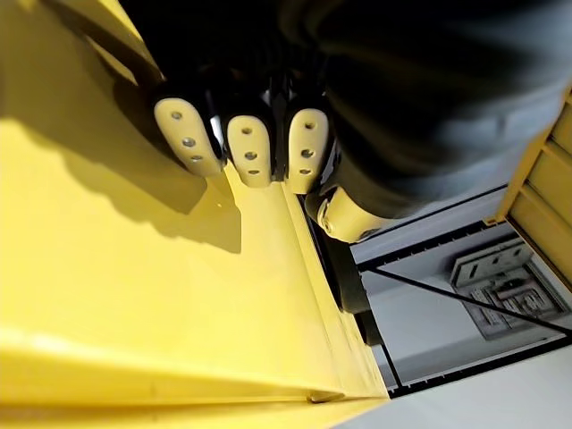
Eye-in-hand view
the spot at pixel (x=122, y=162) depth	73 millimetres.
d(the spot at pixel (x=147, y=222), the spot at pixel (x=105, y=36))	63 millimetres.
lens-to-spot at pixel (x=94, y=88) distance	76 millimetres.
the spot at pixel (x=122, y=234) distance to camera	67 millimetres.
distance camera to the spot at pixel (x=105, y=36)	86 millimetres.
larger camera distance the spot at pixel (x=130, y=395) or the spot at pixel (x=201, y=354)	The spot at pixel (x=201, y=354).
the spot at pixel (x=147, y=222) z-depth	77 millimetres.
